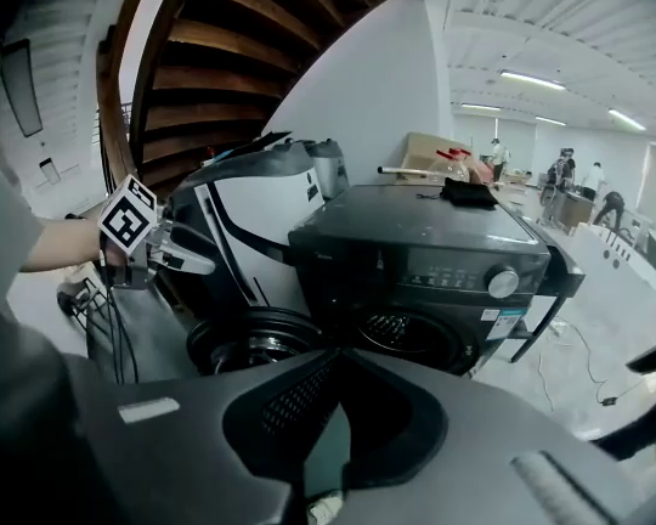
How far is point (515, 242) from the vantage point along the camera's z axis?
0.832 feet

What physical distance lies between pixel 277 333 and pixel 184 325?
147.6 cm

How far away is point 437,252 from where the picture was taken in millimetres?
296

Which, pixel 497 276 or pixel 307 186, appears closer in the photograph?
pixel 497 276

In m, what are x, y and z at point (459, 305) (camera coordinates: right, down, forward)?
(0.279, 0.094, 0.330)

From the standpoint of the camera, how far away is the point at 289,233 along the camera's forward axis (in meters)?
0.450

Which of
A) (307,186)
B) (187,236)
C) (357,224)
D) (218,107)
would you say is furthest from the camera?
(218,107)

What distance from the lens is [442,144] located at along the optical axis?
112.7 cm

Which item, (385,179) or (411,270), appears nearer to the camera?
(411,270)

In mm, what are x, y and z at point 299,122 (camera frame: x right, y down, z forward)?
(-291, -1311, 1478)

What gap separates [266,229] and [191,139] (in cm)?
130.3

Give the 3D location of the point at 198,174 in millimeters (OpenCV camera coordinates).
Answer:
(-524, -348, 623)

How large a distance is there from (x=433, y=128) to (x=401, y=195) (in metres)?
1.169

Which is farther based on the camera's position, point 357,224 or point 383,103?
point 383,103

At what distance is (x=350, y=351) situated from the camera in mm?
101

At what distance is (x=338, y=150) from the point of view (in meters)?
1.269

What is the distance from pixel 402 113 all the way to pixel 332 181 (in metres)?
0.843

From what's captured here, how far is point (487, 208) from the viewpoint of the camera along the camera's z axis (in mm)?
403

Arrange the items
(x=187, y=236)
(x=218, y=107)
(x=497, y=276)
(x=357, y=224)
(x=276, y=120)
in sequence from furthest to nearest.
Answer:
(x=276, y=120)
(x=218, y=107)
(x=357, y=224)
(x=187, y=236)
(x=497, y=276)

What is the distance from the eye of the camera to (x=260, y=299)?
845mm

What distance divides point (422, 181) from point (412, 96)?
3.049ft

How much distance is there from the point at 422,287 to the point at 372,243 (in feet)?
0.455

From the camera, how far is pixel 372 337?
2.351 ft
